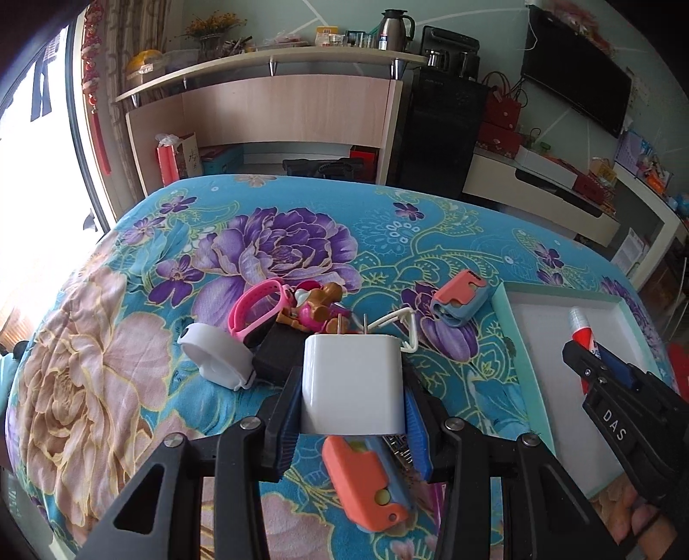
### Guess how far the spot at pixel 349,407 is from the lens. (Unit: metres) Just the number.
0.090

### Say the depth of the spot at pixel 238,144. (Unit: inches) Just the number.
52.6

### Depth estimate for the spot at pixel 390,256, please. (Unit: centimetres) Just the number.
29.1

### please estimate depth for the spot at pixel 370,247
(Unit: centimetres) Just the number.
30.0

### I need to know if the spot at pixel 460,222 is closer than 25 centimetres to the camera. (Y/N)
N

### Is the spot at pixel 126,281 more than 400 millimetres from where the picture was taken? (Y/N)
N

